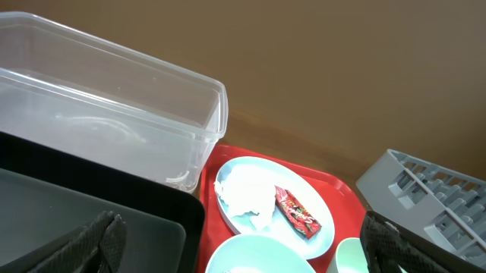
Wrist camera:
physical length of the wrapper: 0.081 metres
